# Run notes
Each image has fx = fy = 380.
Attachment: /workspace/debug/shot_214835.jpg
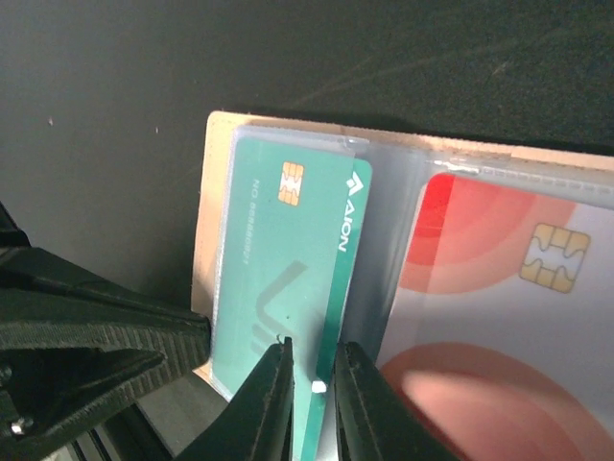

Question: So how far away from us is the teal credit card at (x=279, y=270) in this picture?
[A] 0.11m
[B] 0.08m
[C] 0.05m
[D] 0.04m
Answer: A

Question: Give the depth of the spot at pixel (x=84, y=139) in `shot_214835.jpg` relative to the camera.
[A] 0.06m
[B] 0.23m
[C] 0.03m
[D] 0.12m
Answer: B

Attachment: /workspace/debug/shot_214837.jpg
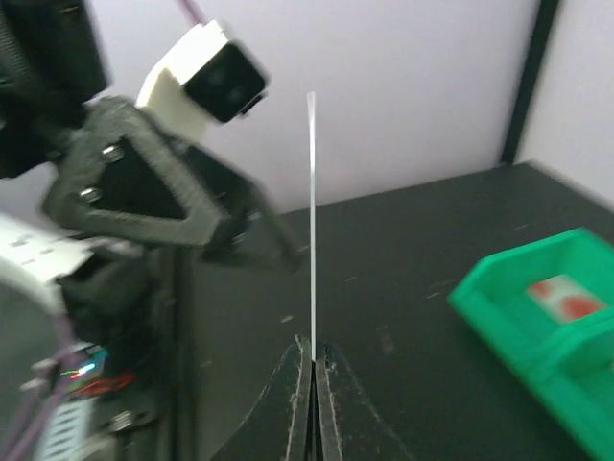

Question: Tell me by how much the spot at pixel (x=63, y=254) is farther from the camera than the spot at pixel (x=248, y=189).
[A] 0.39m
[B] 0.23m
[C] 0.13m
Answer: C

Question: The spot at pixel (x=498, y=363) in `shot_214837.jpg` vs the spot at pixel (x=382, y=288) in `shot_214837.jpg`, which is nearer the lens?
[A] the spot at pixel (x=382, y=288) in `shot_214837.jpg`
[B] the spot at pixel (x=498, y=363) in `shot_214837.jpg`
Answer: B

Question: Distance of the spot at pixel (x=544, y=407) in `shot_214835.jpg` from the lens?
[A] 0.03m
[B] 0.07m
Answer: B

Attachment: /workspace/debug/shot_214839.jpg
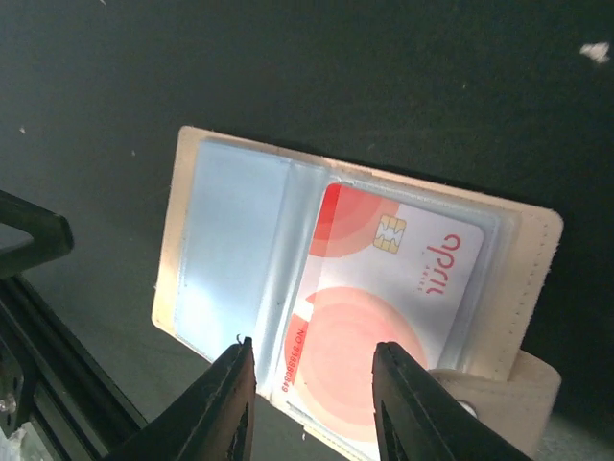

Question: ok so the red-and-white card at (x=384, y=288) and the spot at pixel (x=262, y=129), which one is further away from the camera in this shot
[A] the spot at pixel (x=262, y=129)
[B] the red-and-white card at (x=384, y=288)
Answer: A

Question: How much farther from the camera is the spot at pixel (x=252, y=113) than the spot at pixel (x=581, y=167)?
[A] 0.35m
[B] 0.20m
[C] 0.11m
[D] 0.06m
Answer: D

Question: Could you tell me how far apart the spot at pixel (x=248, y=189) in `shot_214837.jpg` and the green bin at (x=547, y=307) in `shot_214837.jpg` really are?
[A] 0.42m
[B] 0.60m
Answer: A

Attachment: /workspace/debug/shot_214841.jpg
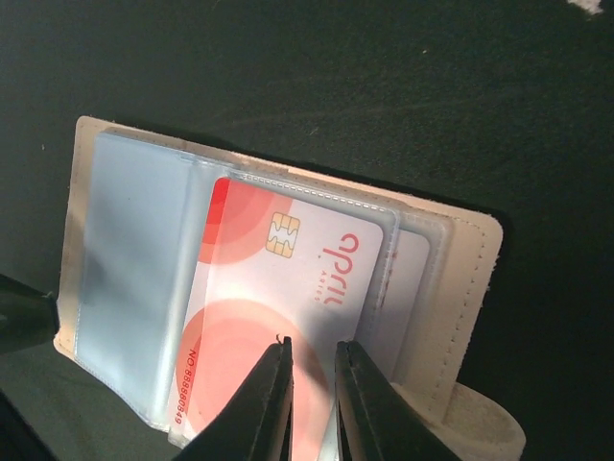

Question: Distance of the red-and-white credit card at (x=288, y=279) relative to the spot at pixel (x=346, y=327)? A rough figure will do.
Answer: 0.02m

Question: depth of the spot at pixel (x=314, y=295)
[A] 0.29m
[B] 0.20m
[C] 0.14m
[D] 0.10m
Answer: D

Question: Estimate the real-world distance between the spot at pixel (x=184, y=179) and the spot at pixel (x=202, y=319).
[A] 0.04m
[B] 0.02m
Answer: A

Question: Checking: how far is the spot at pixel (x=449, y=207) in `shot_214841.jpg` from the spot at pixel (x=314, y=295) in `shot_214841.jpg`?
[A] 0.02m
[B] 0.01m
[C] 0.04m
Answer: C

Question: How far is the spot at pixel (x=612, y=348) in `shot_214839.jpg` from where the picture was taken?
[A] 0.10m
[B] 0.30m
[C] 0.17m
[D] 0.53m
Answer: A

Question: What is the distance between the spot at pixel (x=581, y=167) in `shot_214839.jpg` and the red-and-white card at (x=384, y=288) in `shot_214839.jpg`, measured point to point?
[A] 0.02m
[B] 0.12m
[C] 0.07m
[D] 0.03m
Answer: C

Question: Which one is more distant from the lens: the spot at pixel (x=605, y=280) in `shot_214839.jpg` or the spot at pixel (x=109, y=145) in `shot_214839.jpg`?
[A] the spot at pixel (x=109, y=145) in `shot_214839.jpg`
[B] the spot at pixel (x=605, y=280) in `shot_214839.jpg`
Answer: A

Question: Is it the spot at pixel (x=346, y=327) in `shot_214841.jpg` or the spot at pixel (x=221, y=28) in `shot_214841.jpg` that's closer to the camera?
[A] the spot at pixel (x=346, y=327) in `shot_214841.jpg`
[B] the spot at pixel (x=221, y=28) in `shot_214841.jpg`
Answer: A

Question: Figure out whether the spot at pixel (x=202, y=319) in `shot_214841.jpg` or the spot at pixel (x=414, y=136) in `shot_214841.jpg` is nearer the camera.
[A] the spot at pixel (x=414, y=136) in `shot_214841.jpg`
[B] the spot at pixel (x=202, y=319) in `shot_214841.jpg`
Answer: A

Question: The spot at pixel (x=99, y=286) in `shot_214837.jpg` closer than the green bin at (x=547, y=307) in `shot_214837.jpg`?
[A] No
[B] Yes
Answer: B

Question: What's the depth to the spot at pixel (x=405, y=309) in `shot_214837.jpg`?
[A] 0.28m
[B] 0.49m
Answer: B

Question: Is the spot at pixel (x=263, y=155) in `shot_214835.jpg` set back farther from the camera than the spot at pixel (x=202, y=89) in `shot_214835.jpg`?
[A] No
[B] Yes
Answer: A

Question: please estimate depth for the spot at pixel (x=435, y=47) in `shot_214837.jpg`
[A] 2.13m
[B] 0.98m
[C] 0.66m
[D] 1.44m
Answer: C

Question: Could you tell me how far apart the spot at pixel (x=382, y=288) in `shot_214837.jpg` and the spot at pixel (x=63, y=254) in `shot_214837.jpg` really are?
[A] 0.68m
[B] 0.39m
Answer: B

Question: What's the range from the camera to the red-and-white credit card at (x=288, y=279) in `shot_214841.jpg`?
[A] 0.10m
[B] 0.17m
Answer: A

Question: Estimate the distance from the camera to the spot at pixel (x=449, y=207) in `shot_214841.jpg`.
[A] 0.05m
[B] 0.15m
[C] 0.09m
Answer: C

